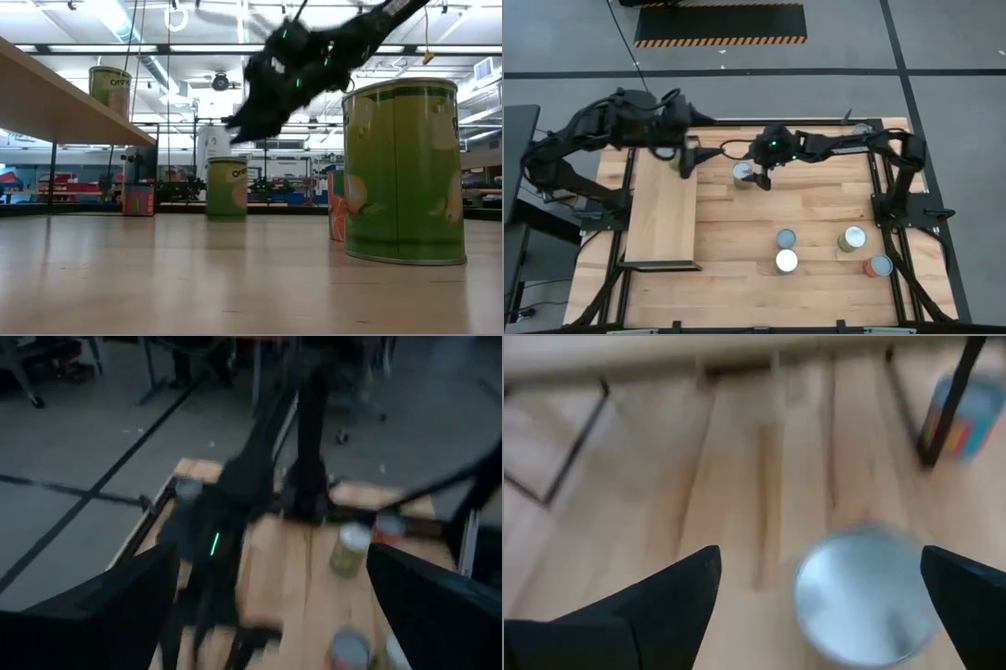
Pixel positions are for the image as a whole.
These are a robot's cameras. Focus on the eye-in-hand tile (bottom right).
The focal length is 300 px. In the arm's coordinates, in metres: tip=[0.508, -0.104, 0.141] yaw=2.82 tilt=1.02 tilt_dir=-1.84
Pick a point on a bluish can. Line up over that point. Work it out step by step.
Bluish can: pixel (964, 415)
Going straight down, the gripper lands at: (827, 647)
Error right in the picture ≈ 0.127 m
Error up in the picture ≈ 0.168 m
Picture right, in the arm's axes = (cos(yaw), sin(yaw)) = (cos(2.82), sin(2.82)) = (-0.949, 0.316)
Picture up, in the arm's axes = (-sin(yaw), cos(yaw)) = (-0.316, -0.949)
Move = error right × picture right + error up × picture up = 0.127 × (-0.949, 0.316) + 0.168 × (-0.316, -0.949) = (-0.174, -0.119) m
Goal = tip + move = (0.508, -0.104) + (-0.174, -0.119) = (0.334, -0.223) m
Length of the move = √((-0.174)² + (-0.119)²) = 0.211 m
Lined up to begin with (within 0.02 m)? 0.211 ≥ 0.02, so no
